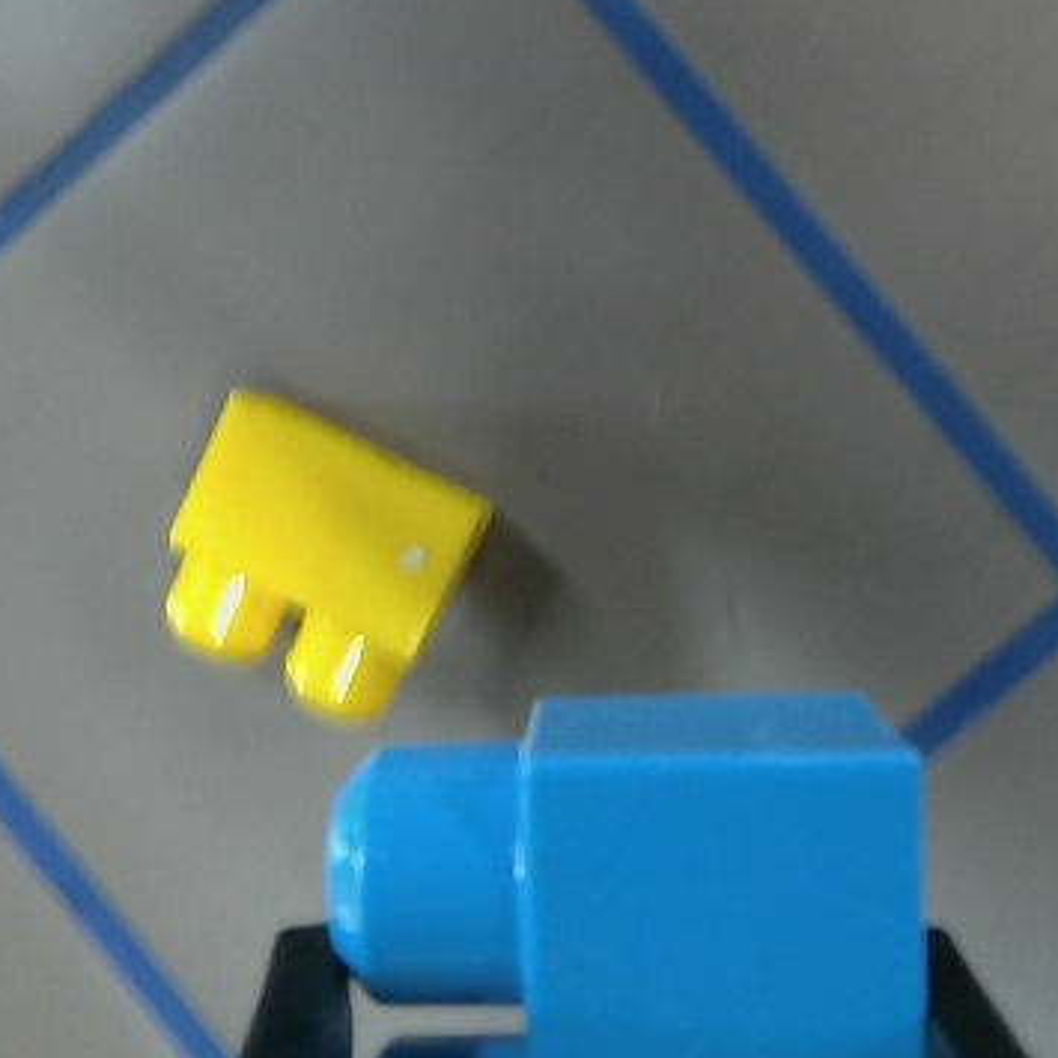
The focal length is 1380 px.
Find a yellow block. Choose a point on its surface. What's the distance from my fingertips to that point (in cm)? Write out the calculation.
Where the fingertips would meet: at (627, 990), depth ~ 16.0 cm
Yellow block: at (305, 520), depth ~ 31.5 cm
Forward = object depth - fingertip depth = 31.5 - 16.0 = 15.5 cm
Right of the fingertips ~ -6.1 cm
Down from the fingertips ~ -5.2 cm
Total distance = sqrt(forward**2 + right**2 + down**2) = sqrt(15.5**2 + (-6.1)**2 + (-5.2)**2) = 17.4 cm
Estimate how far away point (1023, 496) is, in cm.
32.9
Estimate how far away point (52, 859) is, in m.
0.356
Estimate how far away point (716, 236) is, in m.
0.333
